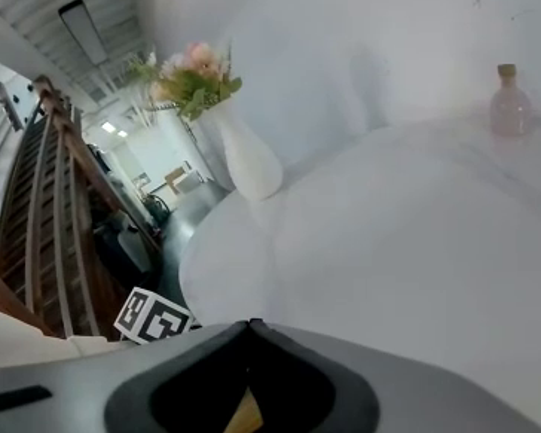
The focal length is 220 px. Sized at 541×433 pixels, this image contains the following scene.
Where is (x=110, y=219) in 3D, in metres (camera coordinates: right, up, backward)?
(-1.327, -0.030, -1.604)

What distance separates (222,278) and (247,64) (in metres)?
0.991

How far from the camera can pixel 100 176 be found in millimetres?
1887

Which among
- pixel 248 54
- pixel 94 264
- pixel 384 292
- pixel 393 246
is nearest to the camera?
pixel 384 292

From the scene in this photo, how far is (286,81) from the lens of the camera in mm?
785

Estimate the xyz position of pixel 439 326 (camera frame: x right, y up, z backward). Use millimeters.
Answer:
(128, -82, -140)

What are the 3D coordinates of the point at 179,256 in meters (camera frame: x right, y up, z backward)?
(-0.902, -0.404, -2.096)

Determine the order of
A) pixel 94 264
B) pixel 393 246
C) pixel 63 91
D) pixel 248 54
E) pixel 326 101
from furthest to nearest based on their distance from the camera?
pixel 63 91
pixel 94 264
pixel 248 54
pixel 326 101
pixel 393 246

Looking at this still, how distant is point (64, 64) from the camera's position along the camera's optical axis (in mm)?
1670

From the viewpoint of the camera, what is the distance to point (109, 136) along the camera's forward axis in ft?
11.917

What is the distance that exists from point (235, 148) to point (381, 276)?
0.323m

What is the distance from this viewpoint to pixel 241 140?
399 mm

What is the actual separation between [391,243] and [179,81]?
365 mm

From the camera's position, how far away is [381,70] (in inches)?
18.56

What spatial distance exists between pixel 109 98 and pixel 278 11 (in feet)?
13.064

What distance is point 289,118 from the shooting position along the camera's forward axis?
0.926 meters

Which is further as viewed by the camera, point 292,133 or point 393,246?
point 292,133

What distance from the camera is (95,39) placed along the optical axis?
1.348 meters

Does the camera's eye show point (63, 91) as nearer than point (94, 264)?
No

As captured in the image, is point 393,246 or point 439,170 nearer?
point 393,246

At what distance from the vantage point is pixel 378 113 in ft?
1.845

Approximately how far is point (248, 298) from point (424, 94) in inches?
21.81

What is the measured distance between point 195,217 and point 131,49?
2357mm
